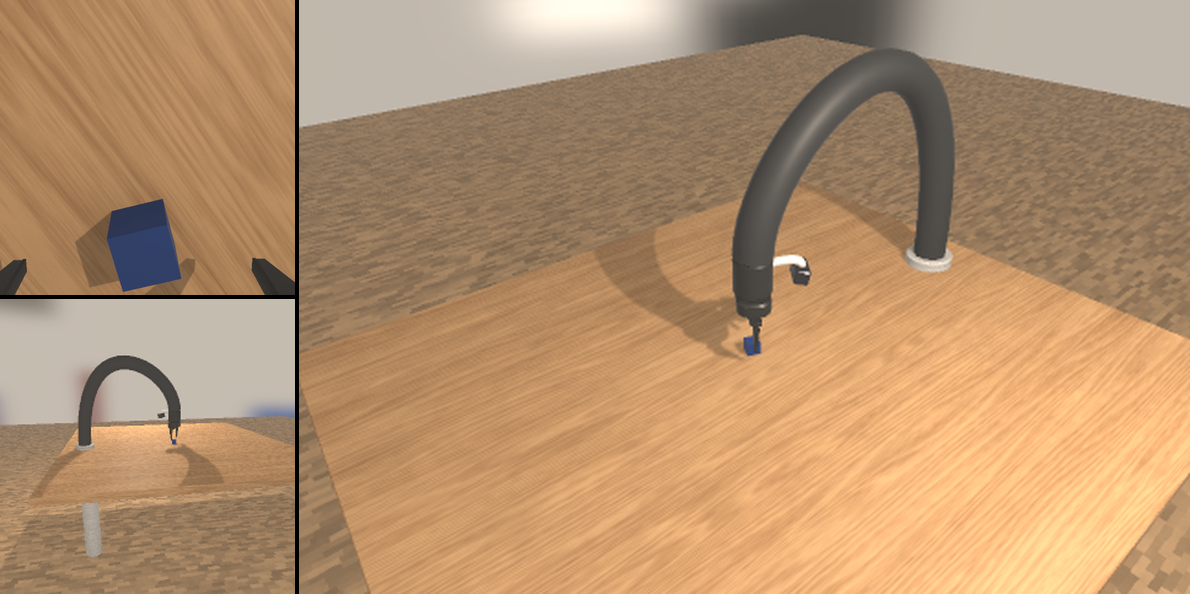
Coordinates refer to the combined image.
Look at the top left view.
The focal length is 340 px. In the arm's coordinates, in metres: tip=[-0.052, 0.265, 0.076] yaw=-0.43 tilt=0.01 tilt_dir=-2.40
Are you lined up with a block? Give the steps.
Block: pixel (143, 245)
Where the gripper would land: (139, 255)
Error right in the image ≈ 0.001 m
Error up in the image ≈ 0.004 m
Image right, in the arm's axes = (cos(yaw), sin(yaw)) = (cos(-0.43), sin(-0.43)) = (0.909, -0.417)
Image up, in the arm's axes = (-sin(yaw), cos(yaw)) = (0.417, 0.909)
Move = error right × image right + error up × image up = 0.001 × (0.909, -0.417) + 0.004 × (0.417, 0.909) = (0.003, 0.003) m
New position = tip + move = (-0.052, 0.265) + (0.003, 0.003) = (-0.049, 0.268) m
Distance to move = √(0.003² + 0.003²) = 0.004 m
Lined up (within 0.02 m)? 0.004 < 0.02, so yes
